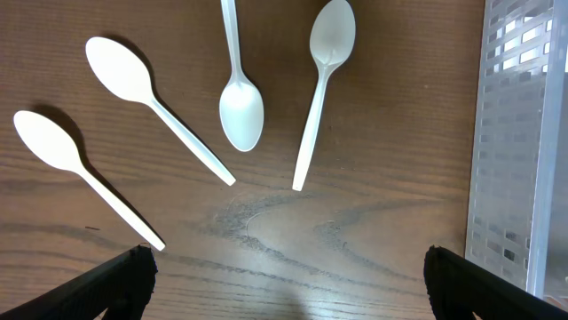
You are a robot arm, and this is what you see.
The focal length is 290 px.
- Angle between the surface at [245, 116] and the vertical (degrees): 84
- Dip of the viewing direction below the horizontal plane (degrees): 86
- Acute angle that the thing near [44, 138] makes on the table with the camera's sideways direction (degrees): 51
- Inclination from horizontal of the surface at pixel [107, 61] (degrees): 8
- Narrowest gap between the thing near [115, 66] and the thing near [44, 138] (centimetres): 5.5
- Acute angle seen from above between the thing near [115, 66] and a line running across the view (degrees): 48
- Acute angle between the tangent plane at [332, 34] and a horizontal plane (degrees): 3
